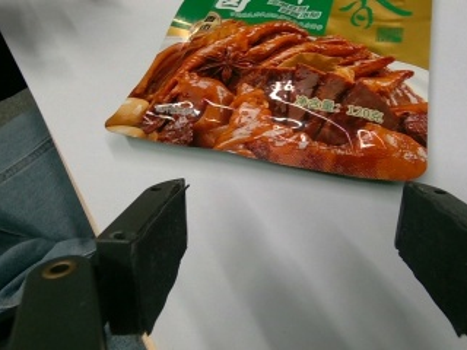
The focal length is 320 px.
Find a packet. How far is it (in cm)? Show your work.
Position in the image: (283, 83)
Endpoints: (139, 82), (426, 90)
Size in the image = √((426 − 139)² + (90 − 82)²) = 287 px
Real size ≈ 16.3 cm
Distance from the camera = focal length × real size ÷ size in the image = 320 × 16.3 ÷ 287 = 18.2 cm
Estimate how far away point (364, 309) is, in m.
0.116
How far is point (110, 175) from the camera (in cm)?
17.3
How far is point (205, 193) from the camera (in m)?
0.156
